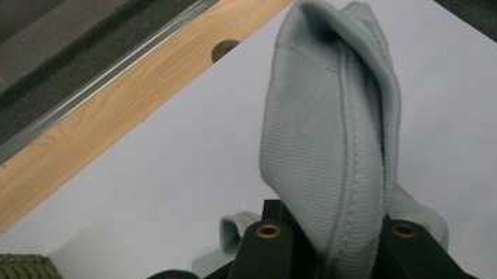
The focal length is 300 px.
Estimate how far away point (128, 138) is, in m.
0.37
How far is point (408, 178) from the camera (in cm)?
34.0
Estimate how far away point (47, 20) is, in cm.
123.8
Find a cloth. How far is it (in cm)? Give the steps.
Pixel: (329, 133)
Opposite edges: (259, 161), (396, 170)
Span in the image = sqrt((396 - 259)**2 + (170 - 161)**2) = 137 px
Real span ~ 3.7 cm
Depth = focal length * real span / span in the image = 300 * 3.7 / 137 = 8.1 cm
